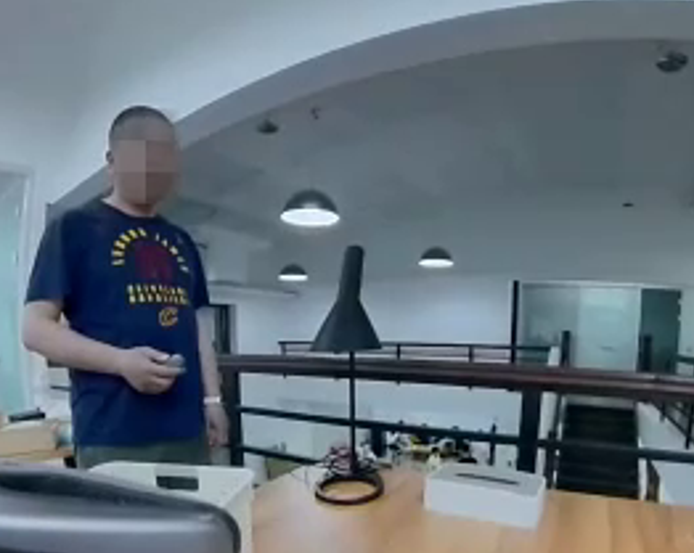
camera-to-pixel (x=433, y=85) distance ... 11.3 ft.
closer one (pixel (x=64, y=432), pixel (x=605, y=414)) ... Pixel (x=64, y=432).
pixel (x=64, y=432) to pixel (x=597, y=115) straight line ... 14.2 ft.
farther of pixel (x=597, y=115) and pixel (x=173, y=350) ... Pixel (x=597, y=115).
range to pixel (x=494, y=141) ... 13.4 ft.
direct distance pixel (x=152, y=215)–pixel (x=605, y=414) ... 19.9 ft.
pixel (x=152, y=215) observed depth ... 3.6 ft.
